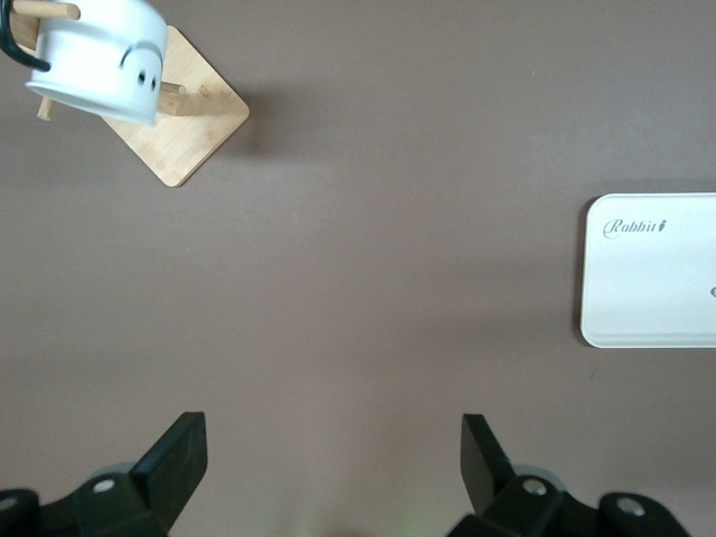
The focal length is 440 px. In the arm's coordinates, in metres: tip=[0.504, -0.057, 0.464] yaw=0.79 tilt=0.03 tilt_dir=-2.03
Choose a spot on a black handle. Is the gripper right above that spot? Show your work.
Black handle: at (36, 64)
Where the gripper would land: (363, 284)
Error right in the picture: about -0.225 m
Error up in the picture: about 0.201 m
Picture right, in the arm's axes = (cos(yaw), sin(yaw)) = (cos(0.79), sin(0.79)) = (0.704, 0.710)
Picture up, in the arm's axes = (-sin(yaw), cos(yaw)) = (-0.710, 0.704)
Move = error right * picture right + error up * picture up = -0.225 * (0.704, 0.710) + 0.201 * (-0.710, 0.704) = (-0.301, -0.018) m
Goal = tip + move = (0.504, -0.057) + (-0.301, -0.018) = (0.203, -0.075) m
Distance to move = sqrt((-0.301)^2 + (-0.018)^2) = 0.302 m
Lined up (within 0.02 m)? 0.302 >= 0.02, so no
